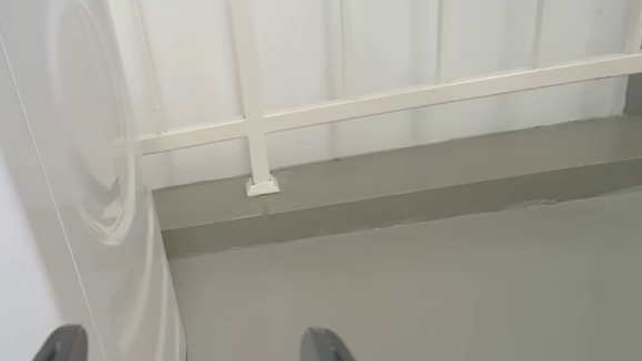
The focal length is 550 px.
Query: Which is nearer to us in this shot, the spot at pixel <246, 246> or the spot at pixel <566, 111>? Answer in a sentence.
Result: The spot at pixel <246, 246> is in front.
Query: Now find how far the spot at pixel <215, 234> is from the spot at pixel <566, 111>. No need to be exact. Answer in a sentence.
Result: It comes to 89 centimeters.
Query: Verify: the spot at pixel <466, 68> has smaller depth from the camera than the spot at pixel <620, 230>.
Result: no
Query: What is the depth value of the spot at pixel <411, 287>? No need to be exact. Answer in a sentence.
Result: I'd say 103 centimeters.
